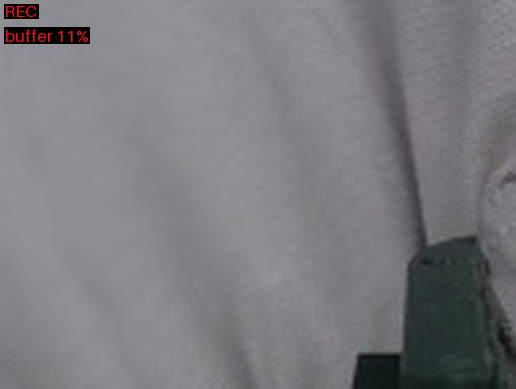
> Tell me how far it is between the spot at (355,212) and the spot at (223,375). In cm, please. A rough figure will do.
A string stretched from the spot at (355,212) to the spot at (223,375) would measure 3 cm.
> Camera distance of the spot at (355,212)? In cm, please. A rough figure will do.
The scene depth at the spot at (355,212) is 12 cm.
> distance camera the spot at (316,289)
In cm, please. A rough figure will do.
From the viewpoint of this photo, the spot at (316,289) is 12 cm away.
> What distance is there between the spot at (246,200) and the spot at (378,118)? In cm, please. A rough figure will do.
In the real scene, the spot at (246,200) and the spot at (378,118) are separated by 2 cm, point to point.
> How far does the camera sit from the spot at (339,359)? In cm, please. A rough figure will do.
Relative to the camera, the spot at (339,359) sits at a depth of 11 cm.
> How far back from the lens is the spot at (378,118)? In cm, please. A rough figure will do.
In this image, the depth of the spot at (378,118) is roughly 12 cm.
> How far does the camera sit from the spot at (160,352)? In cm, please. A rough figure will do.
The camera is separated from the spot at (160,352) by 12 cm.
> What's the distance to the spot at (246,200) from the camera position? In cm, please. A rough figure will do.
The spot at (246,200) appears at a camera distance of 13 cm.
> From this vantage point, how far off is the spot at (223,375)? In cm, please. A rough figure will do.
The spot at (223,375) is at a depth of 11 cm.
